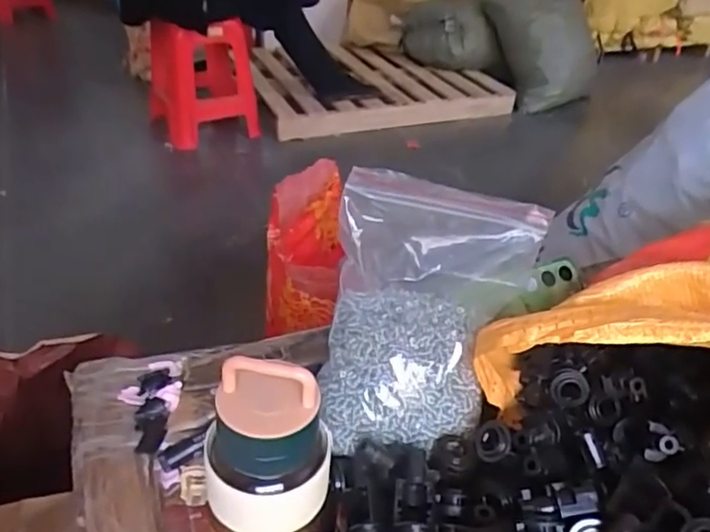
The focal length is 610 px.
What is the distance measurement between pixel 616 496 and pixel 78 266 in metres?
1.837

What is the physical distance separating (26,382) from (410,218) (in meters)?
0.589

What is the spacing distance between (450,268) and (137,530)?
278 mm

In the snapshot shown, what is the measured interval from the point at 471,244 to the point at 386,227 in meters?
0.079

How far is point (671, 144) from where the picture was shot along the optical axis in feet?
3.254

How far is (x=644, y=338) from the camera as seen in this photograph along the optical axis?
13.86 inches

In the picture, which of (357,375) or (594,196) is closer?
(357,375)

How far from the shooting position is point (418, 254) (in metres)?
0.472

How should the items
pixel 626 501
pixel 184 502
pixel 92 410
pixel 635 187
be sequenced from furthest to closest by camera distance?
1. pixel 635 187
2. pixel 92 410
3. pixel 184 502
4. pixel 626 501

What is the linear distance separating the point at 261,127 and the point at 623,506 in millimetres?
2516

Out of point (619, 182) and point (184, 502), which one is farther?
point (619, 182)

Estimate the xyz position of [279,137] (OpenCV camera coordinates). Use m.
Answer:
(-0.340, -0.579, 2.721)

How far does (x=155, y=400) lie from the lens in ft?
1.477

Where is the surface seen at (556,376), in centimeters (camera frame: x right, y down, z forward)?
(14.9, 8.2, 44.6)

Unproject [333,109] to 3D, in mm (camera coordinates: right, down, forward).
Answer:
(-104, -751, 2894)

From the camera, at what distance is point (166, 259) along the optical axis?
1.983 meters

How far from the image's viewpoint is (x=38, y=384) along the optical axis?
2.512 feet

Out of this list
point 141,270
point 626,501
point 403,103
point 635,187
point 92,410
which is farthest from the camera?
point 403,103

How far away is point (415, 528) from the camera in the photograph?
35.6cm

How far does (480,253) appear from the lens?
462mm

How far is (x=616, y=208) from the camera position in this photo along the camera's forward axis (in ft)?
3.462

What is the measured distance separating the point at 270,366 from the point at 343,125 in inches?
100.92
